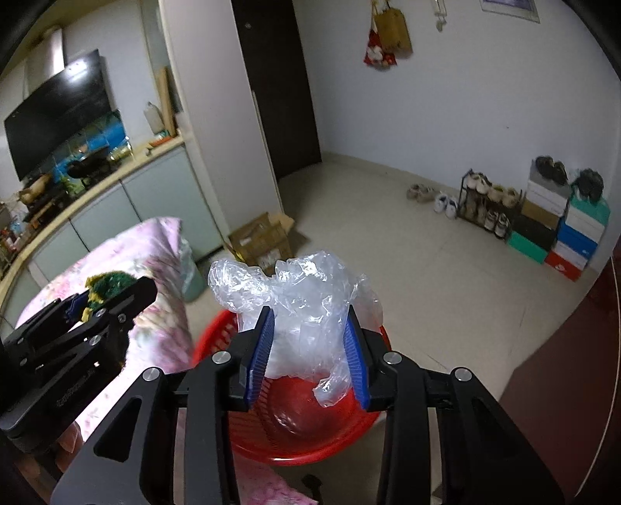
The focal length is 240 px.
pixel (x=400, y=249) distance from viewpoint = 1.231 m.
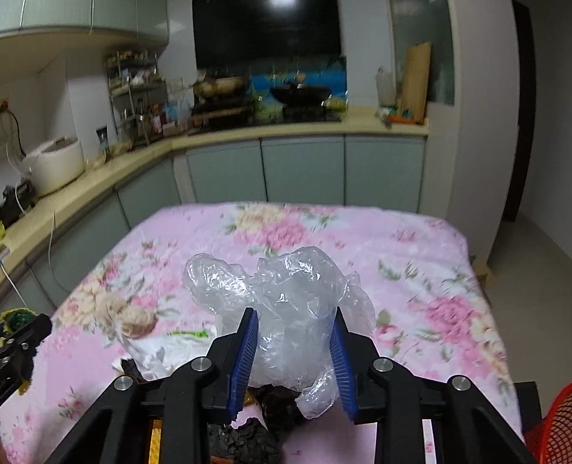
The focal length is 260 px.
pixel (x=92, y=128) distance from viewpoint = 0.979 m.
